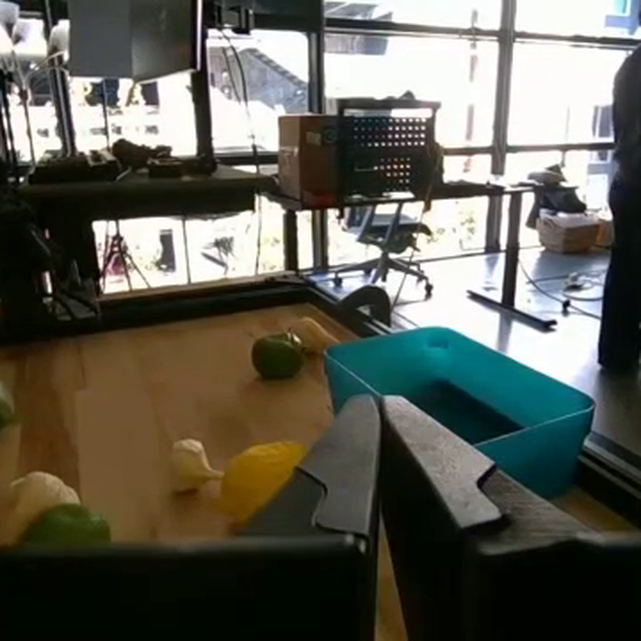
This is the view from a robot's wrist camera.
I want to point straight at the garlic bulb near [191, 470]. In my camera view, up or down?
Answer: In the wrist camera frame, the gripper points at the garlic bulb near [191, 470] by going down.
My fingers vs the lemon near [259, 470]: how far apart, left to right in cm? Roughly is fine.
Answer: Seen from the wrist camera, the lemon near [259, 470] is offset from the fingertips by 6 cm to the left.
Sideways move to line up with the garlic bulb near [191, 470], please. In cm, please. Roughly is fine.
Answer: I need to move sideways to line up with the garlic bulb near [191, 470], and the move is 11 cm to the left.
How far is the blue bin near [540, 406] laterally from where the fingertips are in cm? Roughly is fine.
Answer: Compared with the fingertips, the blue bin sits off to the side by 14 cm to the right.
how far ahead of the gripper tips is the lemon near [259, 470] along its axis
In cm, please. Roughly is fine.
Answer: Measured along the approach axis, the fingertips are short of the lemon near [259, 470] by 21 cm.
